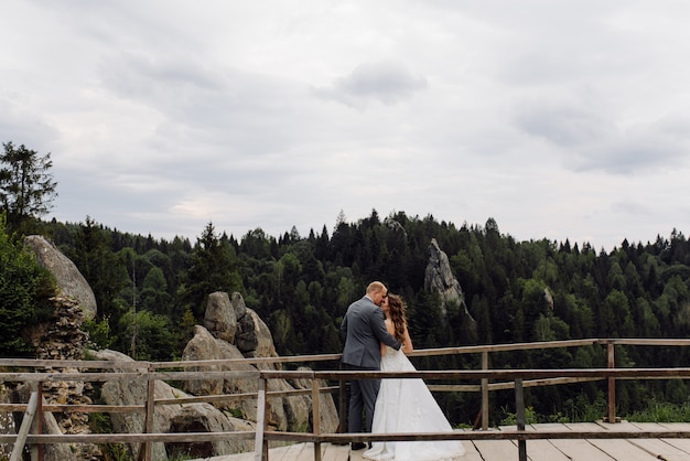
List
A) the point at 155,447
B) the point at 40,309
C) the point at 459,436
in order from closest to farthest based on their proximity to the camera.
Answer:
the point at 459,436
the point at 155,447
the point at 40,309

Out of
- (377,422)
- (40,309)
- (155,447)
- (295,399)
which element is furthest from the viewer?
(295,399)

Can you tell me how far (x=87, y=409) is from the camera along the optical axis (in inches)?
293

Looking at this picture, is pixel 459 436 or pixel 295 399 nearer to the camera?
pixel 459 436

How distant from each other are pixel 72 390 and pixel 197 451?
550 cm

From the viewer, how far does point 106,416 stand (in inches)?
762

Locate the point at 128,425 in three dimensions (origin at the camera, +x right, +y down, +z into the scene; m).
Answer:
(-5.56, 5.00, 18.44)

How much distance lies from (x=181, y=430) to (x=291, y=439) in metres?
12.1

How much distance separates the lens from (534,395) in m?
74.4

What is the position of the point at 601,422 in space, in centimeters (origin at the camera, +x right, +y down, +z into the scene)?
(341, 256, 954)

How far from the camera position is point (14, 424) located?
11.6 meters

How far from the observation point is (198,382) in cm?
2542

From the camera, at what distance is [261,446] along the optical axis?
18.1 feet

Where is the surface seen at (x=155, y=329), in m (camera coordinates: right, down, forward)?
(-15.99, 8.35, 60.72)

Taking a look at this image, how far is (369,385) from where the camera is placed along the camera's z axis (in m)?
7.75

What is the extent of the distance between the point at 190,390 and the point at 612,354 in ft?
63.5

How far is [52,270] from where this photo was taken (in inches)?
979

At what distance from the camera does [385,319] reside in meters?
8.00

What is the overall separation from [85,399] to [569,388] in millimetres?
68931

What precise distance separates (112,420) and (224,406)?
8112 mm

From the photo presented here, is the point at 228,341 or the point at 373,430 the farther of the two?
the point at 228,341

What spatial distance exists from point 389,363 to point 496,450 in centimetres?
147

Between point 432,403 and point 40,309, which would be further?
point 40,309
